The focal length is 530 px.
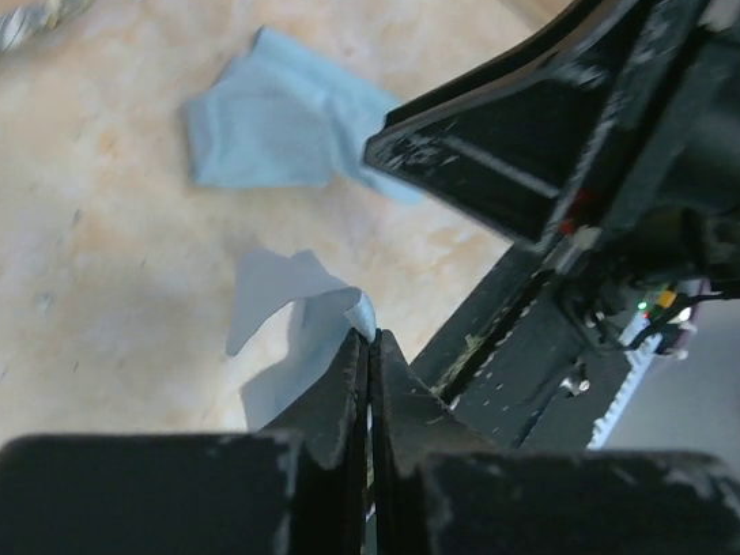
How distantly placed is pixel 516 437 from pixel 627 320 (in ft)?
0.475

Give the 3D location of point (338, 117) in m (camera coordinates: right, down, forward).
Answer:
(-0.020, -0.099, 0.330)

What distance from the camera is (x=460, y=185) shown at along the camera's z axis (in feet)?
0.669

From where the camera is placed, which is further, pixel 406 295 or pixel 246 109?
pixel 406 295

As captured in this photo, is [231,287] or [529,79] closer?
[529,79]

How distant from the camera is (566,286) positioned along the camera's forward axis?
1.354 ft

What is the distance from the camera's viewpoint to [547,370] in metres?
0.396

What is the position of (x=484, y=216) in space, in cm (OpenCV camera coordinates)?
(4.4, -2.3, 20.3)

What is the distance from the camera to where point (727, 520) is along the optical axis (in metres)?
0.031

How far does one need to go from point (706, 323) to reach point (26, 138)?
55.5 centimetres

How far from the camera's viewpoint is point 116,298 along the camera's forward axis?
26.3cm

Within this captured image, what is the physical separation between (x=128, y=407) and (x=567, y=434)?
30.4 cm

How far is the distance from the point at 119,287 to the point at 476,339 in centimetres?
23.6

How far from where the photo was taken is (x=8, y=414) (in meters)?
0.236

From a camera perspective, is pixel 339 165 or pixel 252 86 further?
pixel 339 165

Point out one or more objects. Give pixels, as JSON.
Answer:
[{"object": "light blue cloth", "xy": [317, 340]}]

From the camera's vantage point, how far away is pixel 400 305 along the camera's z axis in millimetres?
345

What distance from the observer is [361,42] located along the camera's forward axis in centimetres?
35.1
